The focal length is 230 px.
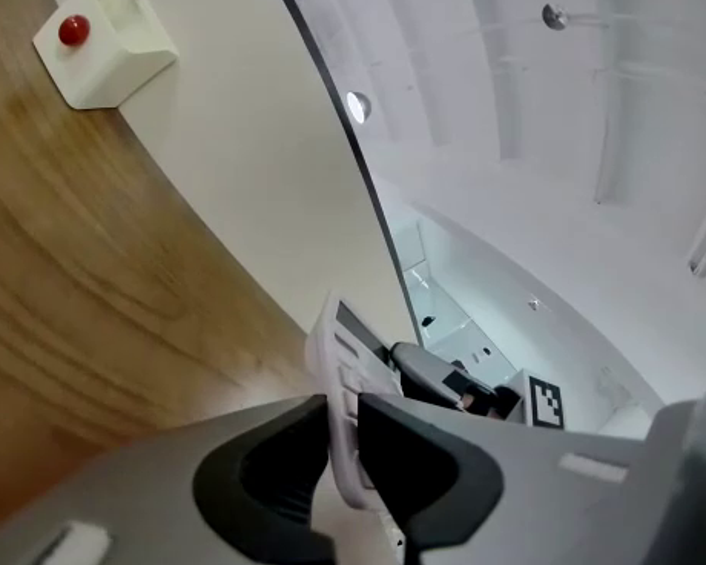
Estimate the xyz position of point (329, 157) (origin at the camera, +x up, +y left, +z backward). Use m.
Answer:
(0.187, 0.035, -0.320)

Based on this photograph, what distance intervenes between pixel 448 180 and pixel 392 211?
0.996 m

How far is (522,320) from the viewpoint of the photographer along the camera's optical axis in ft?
9.203

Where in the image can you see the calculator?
(338, 353)

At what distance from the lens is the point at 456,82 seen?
2436 millimetres

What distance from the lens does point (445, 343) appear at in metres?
3.478

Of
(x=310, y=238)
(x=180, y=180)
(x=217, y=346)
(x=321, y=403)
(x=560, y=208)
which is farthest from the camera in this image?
(x=560, y=208)

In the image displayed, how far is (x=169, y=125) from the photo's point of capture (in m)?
0.215

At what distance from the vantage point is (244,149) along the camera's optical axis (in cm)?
27.3

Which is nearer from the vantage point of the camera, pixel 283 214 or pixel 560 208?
pixel 283 214

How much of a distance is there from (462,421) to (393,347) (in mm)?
148

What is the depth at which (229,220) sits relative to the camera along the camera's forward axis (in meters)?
0.321

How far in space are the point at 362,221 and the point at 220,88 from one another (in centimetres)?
29.7

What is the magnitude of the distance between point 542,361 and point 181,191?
376.8cm

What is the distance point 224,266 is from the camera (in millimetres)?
313

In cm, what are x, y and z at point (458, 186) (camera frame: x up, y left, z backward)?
(126.5, -138.4, -277.9)

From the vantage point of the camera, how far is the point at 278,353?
33.8 centimetres

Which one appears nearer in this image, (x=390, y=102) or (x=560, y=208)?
(x=560, y=208)
